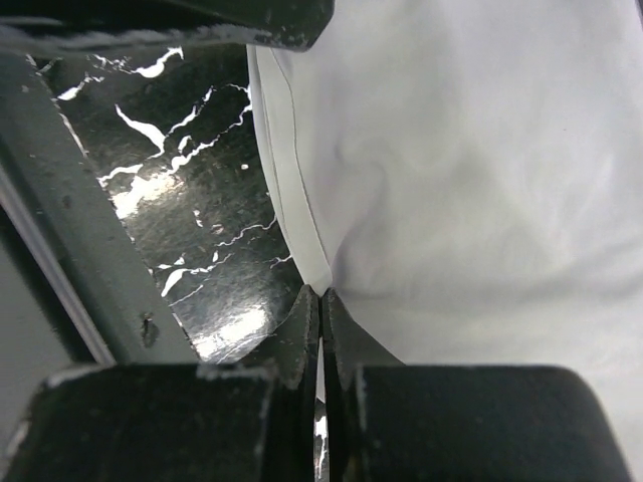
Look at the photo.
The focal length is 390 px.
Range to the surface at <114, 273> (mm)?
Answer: Roughly 160 mm from the viewpoint.
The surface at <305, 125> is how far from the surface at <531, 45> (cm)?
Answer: It's about 9.1 cm.
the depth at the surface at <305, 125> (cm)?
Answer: Somewhere near 14.9 cm.
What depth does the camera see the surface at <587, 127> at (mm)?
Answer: Roughly 152 mm from the viewpoint.
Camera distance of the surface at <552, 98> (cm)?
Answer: About 15.0 cm.
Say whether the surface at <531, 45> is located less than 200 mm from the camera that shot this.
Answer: yep
